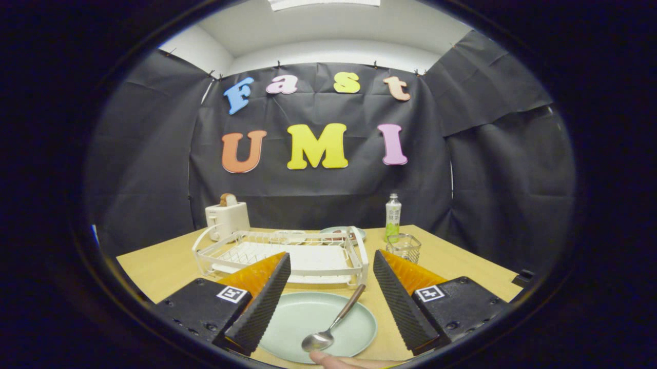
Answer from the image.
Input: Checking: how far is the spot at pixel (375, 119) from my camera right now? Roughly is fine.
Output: 93 centimeters.
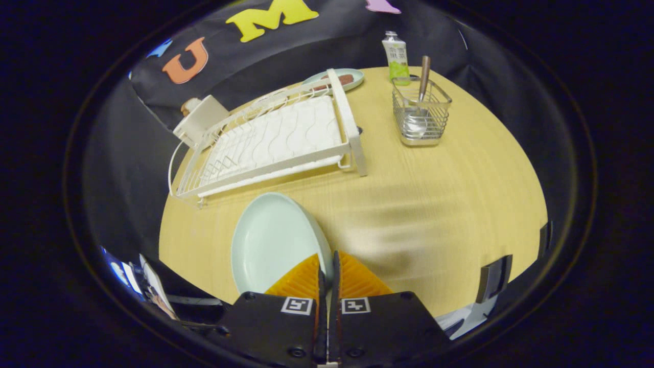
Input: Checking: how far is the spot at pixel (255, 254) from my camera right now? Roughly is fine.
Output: 20 centimeters.
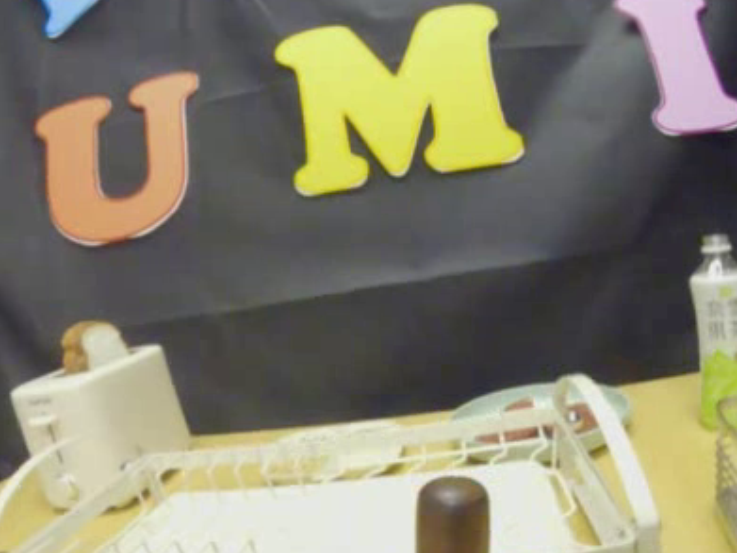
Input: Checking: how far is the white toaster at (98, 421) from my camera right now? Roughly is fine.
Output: 56 centimeters.
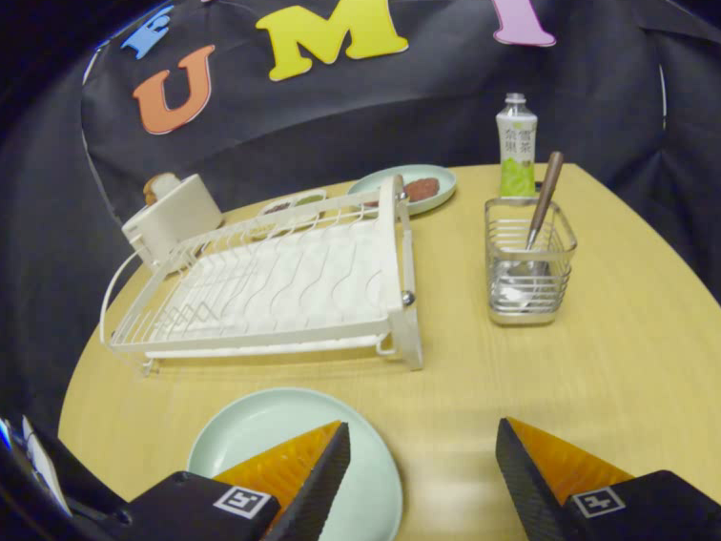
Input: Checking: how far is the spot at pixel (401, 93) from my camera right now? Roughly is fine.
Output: 61 centimeters.
